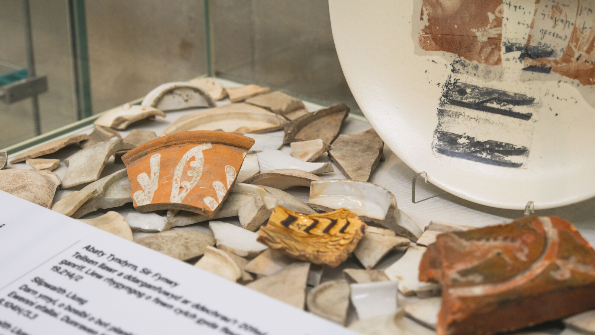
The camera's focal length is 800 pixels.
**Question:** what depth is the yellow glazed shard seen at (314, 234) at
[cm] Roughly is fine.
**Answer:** 53 centimetres from the camera.

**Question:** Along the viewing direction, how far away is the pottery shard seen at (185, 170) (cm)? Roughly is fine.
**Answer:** Roughly 58 centimetres from the viewpoint.

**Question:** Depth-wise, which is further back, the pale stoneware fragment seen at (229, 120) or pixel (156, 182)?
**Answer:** It would be the pale stoneware fragment seen at (229, 120).

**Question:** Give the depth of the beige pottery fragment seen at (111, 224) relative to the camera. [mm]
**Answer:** Its depth is about 561 millimetres.

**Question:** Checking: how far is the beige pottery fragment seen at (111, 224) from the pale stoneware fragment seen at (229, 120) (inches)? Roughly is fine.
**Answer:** Just about 9 inches.

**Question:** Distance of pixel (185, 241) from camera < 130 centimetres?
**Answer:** Yes

